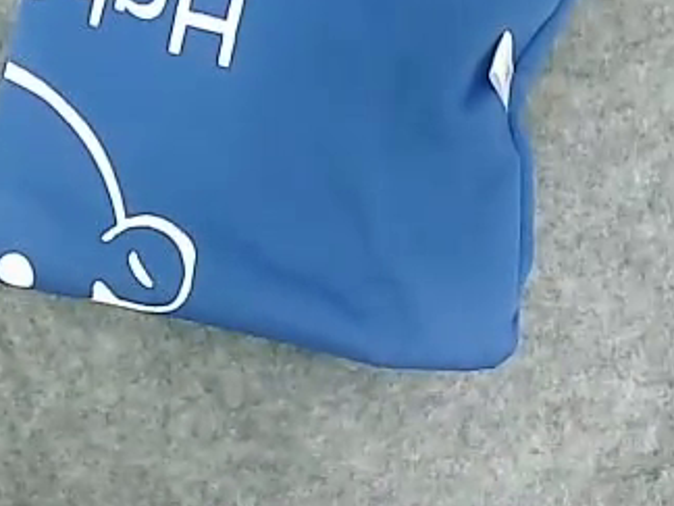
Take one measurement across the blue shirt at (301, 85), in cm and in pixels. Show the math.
Actual size ~ 13.8 cm
Edges: (16, 23), (526, 134)
Size in pixels = sqrt((526 - 16)**2 + (134 - 23)**2) = 522 px
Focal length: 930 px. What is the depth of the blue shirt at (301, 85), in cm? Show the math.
Distance from the camera = focal length * actual size / size in pixels = 930 * 13.8 / 522 = 24.6 cm
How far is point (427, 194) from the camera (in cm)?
25.1
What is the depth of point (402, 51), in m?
0.25
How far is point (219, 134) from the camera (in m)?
0.25
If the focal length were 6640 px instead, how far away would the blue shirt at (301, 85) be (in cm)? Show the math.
Distance from the camera = focal length * actual size / size in pixels = 6640 * 13.8 / 522 = 175.5 cm
